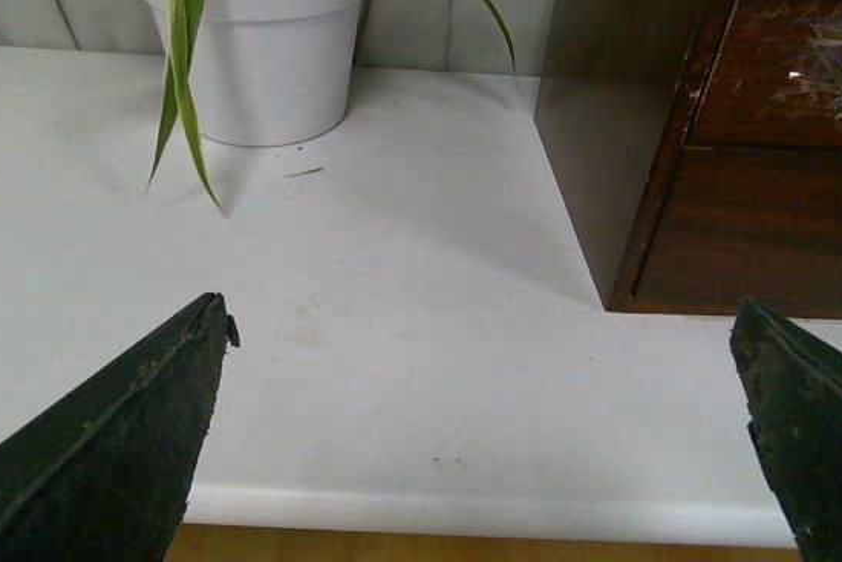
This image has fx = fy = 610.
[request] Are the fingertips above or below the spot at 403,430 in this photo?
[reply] The fingertips appear above the spot at 403,430 in the photo.
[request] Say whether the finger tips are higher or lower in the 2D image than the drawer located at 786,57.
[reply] The finger tips are lower in the 2D image.
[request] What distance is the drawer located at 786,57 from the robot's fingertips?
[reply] My estimate: 23.8 centimetres.
